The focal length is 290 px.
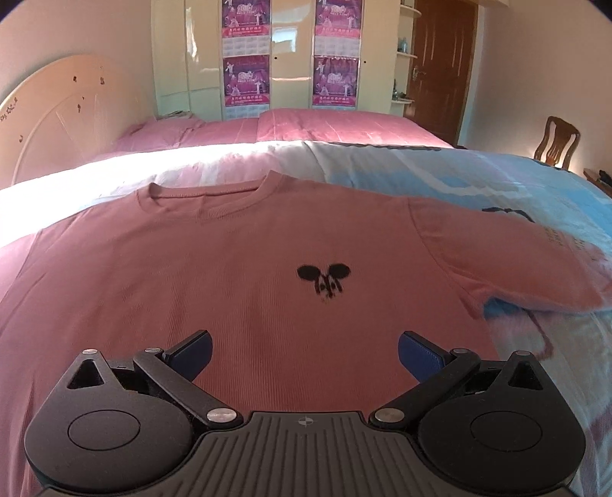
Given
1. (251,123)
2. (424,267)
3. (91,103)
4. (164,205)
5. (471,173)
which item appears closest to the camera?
(424,267)

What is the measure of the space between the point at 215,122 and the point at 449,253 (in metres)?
1.864

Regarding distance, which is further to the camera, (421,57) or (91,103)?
(421,57)

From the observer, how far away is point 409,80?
2.607 meters

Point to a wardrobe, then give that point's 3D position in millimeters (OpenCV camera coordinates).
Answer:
(283, 54), at (-219, -1802, 1929)

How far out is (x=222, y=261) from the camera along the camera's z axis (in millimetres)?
246

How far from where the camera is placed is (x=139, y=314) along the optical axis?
19.5 cm

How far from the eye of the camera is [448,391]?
69 mm

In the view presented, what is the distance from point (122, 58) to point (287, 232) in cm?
204.6

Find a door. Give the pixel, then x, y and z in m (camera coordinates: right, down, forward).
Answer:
(440, 65), at (1.561, -2.369, 2.483)

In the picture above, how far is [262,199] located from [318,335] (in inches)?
7.71

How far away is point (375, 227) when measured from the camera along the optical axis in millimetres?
294

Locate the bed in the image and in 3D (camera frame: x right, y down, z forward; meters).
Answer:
(497,180), at (0.363, -0.162, 0.440)

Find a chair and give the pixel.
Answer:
[557,143]

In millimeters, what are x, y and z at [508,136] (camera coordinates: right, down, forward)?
(2233, -1432, 2345)

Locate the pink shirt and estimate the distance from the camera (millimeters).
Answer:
(237,268), 240 millimeters

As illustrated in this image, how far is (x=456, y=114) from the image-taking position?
294.0cm

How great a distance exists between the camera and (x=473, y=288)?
8.81 inches

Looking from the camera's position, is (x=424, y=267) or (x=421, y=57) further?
(x=421, y=57)

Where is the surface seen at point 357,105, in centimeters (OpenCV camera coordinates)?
(45.5, -150.1, 235.1)

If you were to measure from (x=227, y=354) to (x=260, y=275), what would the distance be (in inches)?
3.07

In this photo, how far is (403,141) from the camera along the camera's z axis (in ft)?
4.176
